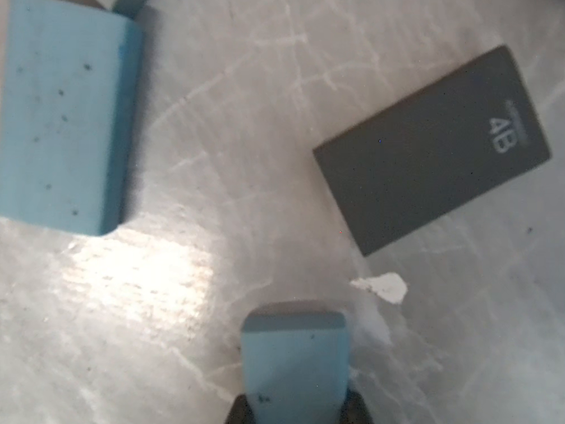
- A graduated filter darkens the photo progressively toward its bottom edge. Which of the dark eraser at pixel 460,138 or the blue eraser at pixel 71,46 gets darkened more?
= the dark eraser
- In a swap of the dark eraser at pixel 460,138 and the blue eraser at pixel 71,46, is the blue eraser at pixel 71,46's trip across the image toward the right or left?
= right
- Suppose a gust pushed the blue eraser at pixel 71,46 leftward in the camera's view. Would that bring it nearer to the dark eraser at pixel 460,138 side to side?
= no
